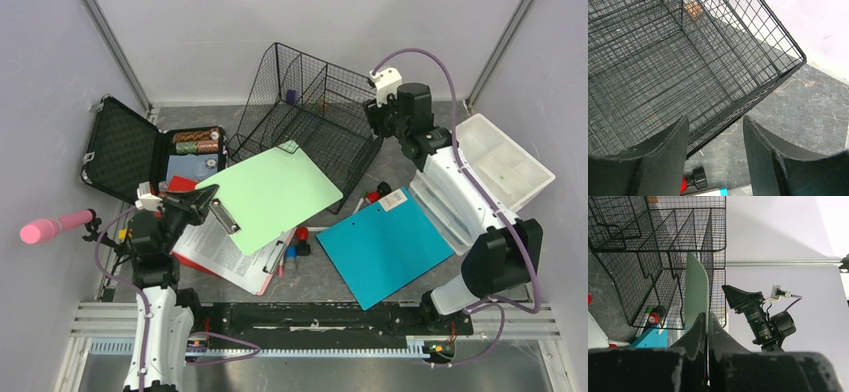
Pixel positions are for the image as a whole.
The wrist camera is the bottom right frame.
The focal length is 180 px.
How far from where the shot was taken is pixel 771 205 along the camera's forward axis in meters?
0.692

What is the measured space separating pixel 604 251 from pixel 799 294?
0.968 metres

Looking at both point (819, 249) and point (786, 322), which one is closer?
point (786, 322)

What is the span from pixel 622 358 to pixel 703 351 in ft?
0.163

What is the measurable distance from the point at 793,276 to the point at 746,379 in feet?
3.657

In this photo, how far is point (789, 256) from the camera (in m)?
1.031

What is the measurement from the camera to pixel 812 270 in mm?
1059

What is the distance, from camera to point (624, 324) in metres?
0.427

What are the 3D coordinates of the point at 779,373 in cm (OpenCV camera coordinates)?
(1.1, 1.4, 3.2)

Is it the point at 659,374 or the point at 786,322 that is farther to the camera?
the point at 786,322

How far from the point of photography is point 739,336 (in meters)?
0.964

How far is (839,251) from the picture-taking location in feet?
3.228

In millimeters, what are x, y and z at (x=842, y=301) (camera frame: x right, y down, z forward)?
(679, 41, 994)

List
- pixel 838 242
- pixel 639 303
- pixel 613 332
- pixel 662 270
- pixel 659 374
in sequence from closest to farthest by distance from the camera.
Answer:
pixel 659 374 < pixel 613 332 < pixel 639 303 < pixel 662 270 < pixel 838 242

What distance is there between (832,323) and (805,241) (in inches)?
17.78

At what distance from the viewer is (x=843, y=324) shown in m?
0.955

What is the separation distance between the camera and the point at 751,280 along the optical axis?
41.57 inches

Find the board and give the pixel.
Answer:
[697, 292]
